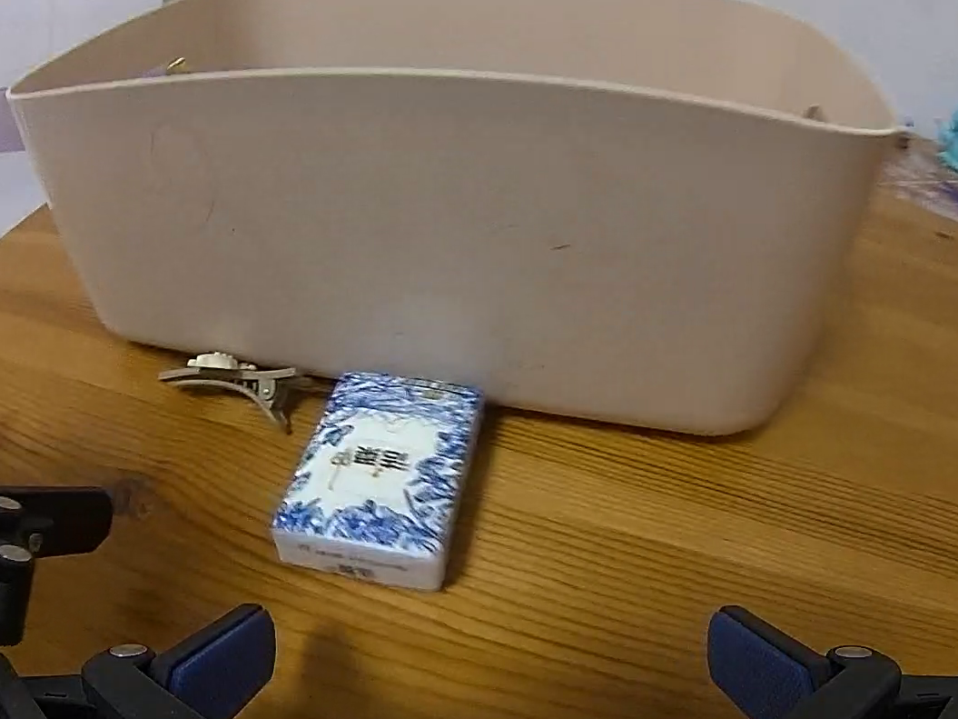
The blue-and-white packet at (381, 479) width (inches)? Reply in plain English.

Measured across, the blue-and-white packet at (381, 479) comes to 1.8 inches.

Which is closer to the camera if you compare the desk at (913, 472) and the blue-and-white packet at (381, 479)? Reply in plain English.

The nearer to the camera, of the desk at (913, 472) and the blue-and-white packet at (381, 479), is the blue-and-white packet.

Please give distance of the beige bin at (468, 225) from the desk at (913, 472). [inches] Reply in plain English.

Straight-line distance, the beige bin at (468, 225) to the desk at (913, 472): 7.1 inches.

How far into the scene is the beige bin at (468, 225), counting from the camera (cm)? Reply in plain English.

The beige bin at (468, 225) has a depth from the camera of 16.2 centimeters.

